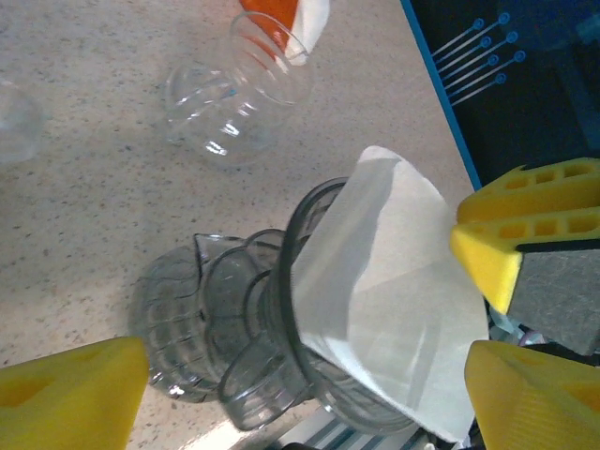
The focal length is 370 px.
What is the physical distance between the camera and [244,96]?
10.47 inches

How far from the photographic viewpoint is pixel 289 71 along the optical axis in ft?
1.365

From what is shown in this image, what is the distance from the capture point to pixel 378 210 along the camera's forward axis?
14.2cm

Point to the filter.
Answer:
[384, 300]

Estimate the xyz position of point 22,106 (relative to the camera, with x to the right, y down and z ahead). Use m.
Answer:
(-0.187, -0.080, 0.244)

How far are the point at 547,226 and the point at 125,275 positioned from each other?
9.83 inches

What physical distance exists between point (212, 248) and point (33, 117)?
16.6 centimetres

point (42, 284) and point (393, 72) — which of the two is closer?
point (42, 284)

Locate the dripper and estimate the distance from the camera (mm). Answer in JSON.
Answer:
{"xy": [235, 328], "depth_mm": 185}

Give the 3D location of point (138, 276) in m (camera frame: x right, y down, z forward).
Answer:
(-0.116, 0.037, 0.261)

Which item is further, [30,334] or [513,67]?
[513,67]

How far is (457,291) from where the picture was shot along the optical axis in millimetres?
160

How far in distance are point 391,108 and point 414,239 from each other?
450 millimetres

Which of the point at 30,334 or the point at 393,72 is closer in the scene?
the point at 30,334

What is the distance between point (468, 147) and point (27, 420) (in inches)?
30.64

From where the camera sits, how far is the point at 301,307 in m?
0.129

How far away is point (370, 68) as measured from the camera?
549 mm

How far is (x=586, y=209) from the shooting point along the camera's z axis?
135mm

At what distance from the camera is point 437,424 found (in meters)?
0.134
